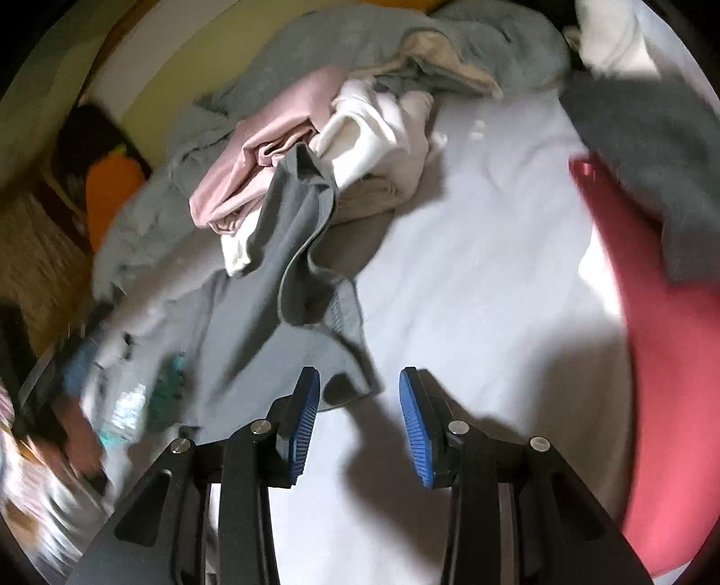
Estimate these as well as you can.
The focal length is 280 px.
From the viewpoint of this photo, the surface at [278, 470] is 65 mm away.
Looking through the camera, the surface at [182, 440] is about 65 mm away.
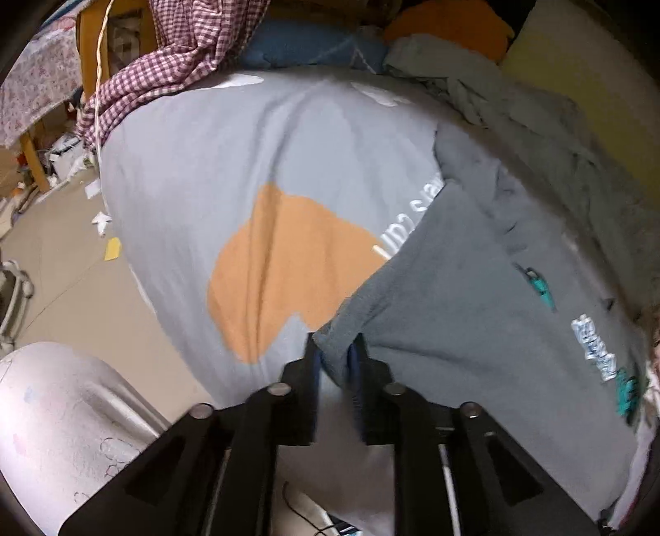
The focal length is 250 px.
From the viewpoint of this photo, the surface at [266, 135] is 185 mm away.
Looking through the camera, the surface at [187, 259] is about 134 mm away.
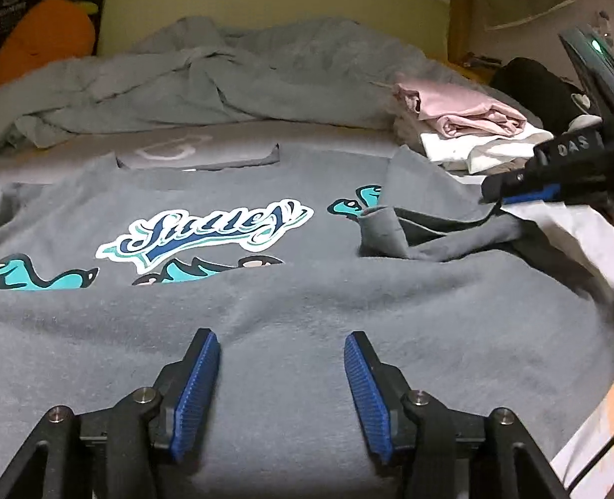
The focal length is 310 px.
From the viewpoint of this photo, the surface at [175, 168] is 290 mm away.
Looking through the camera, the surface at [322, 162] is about 312 mm away.
